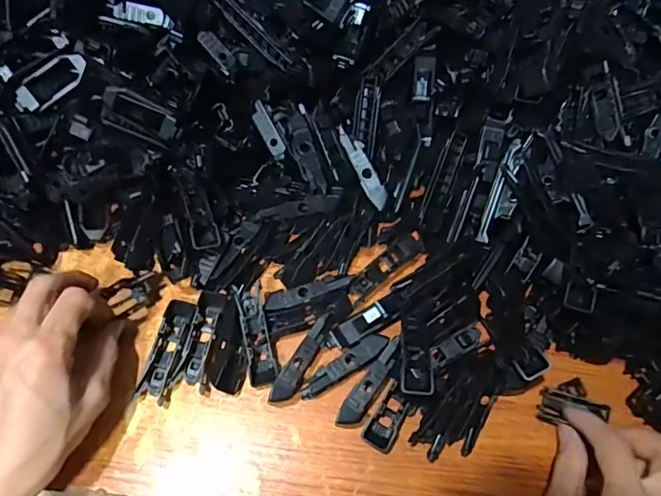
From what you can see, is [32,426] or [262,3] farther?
[262,3]

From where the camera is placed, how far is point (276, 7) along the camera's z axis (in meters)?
0.320

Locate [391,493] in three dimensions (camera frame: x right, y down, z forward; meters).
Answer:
(0.038, 0.152, 0.305)

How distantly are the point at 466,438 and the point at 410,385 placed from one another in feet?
0.182

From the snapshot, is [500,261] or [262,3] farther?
[500,261]

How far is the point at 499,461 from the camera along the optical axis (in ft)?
1.033

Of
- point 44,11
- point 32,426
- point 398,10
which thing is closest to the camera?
point 32,426

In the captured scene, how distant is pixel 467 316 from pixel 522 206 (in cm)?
8.5

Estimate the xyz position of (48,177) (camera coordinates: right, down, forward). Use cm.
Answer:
(-17.7, -4.4, 31.1)

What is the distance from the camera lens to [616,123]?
1.090 ft

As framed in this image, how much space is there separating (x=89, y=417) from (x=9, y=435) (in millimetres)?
38

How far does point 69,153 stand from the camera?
0.299m

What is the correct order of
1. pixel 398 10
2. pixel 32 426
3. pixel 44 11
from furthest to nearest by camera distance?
pixel 398 10 → pixel 44 11 → pixel 32 426

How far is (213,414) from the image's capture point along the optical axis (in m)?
0.321

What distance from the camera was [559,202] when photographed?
33.4 centimetres

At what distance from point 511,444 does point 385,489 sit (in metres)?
0.087

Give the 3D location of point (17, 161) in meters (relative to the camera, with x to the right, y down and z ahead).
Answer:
(-0.190, -0.053, 0.299)

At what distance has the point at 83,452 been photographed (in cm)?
30.7

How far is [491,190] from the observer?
1.156 feet

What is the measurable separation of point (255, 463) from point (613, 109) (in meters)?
0.329

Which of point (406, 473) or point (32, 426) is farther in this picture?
point (406, 473)

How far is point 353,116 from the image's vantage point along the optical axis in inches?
14.59

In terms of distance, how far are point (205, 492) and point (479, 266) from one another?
234mm
